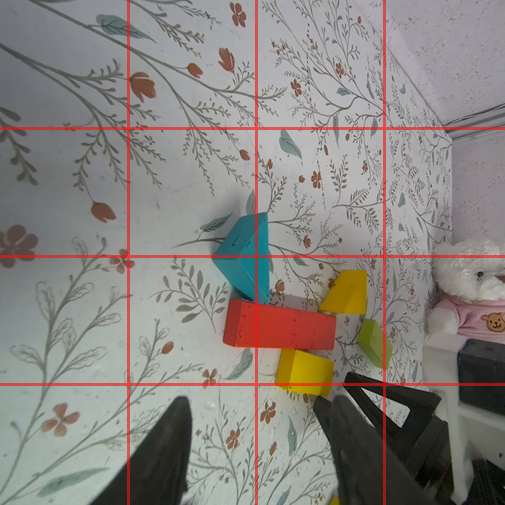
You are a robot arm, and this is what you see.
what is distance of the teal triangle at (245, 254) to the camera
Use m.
0.176

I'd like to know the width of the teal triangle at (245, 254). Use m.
0.038

